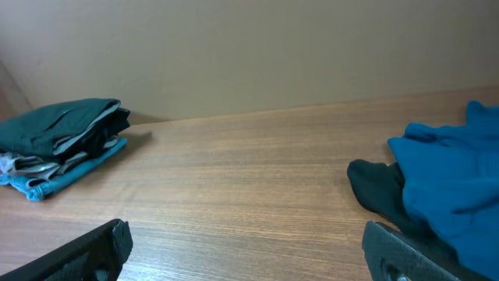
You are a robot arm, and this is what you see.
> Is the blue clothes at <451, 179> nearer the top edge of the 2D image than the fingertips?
Yes
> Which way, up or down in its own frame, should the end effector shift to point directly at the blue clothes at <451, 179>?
Down
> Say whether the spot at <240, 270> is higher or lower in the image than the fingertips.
Lower
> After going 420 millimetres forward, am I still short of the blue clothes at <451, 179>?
No
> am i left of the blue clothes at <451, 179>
Yes
